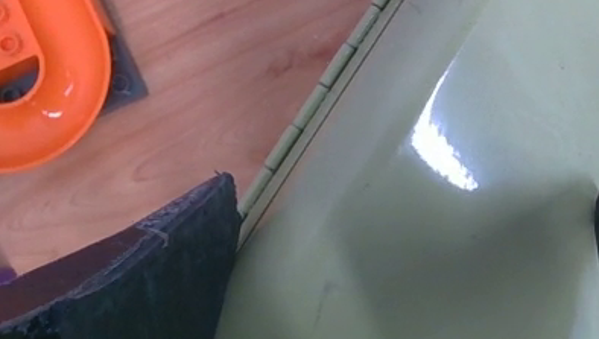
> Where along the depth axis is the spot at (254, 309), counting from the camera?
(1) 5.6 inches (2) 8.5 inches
(1) 5.6 inches
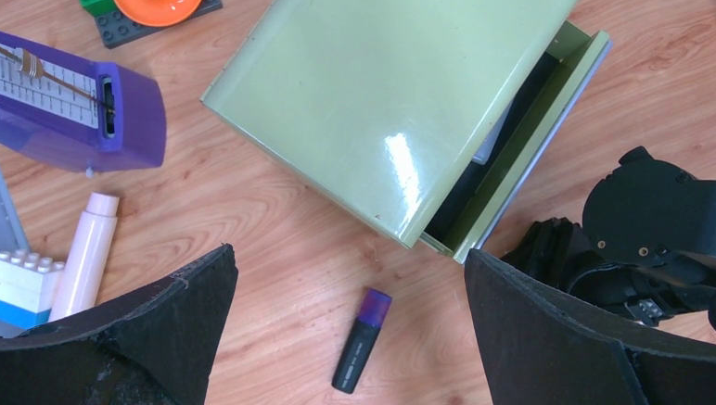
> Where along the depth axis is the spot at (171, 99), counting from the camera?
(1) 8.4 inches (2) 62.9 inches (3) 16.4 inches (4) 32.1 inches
(3) 16.4 inches
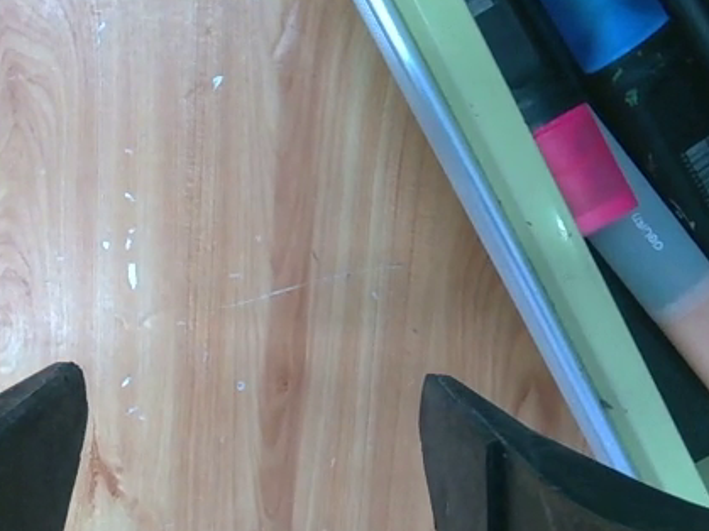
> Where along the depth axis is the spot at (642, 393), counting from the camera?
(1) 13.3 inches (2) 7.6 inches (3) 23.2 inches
(2) 7.6 inches
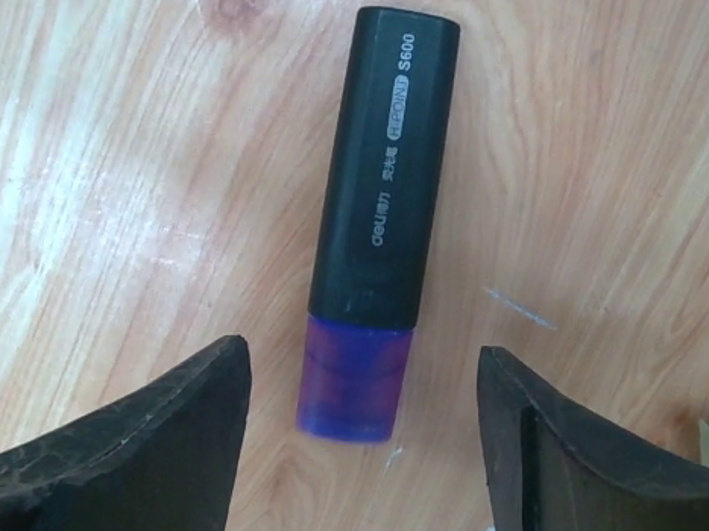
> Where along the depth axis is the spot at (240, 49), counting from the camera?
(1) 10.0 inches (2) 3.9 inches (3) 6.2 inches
(3) 6.2 inches
